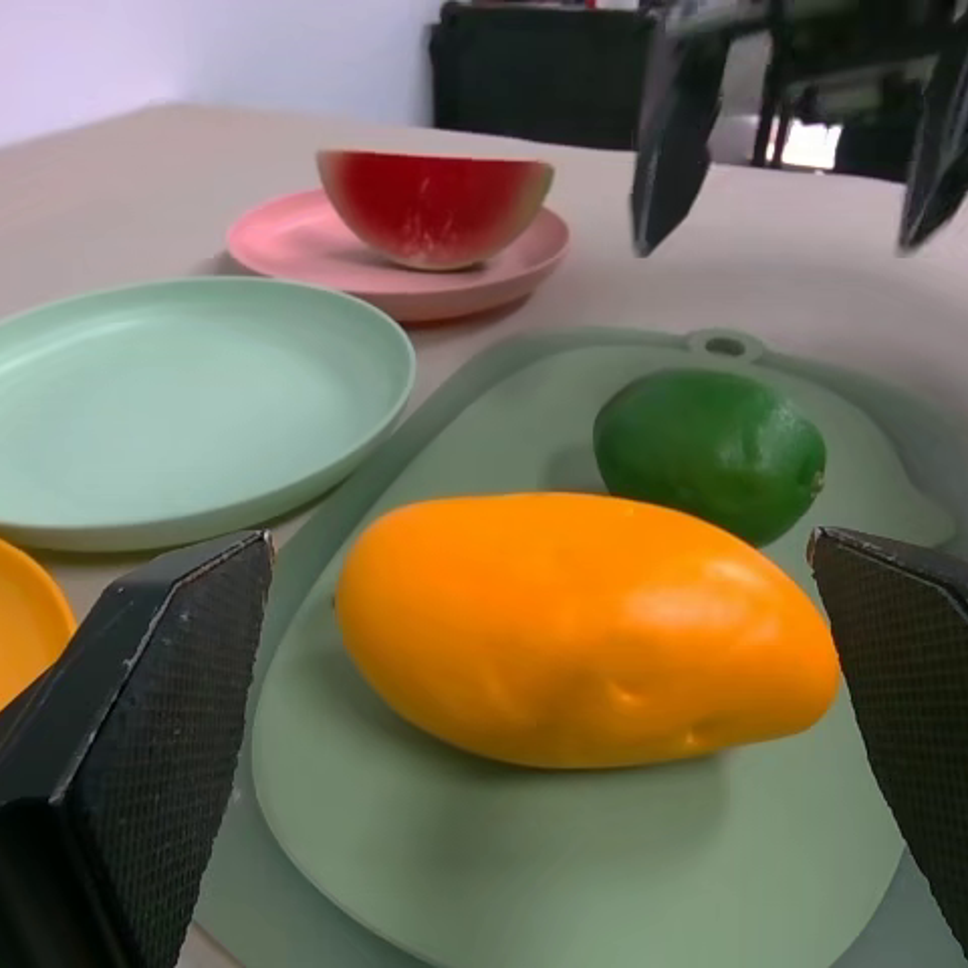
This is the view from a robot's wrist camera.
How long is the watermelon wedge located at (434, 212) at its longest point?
About 10.3 cm
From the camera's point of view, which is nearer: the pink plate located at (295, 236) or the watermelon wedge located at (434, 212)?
The watermelon wedge
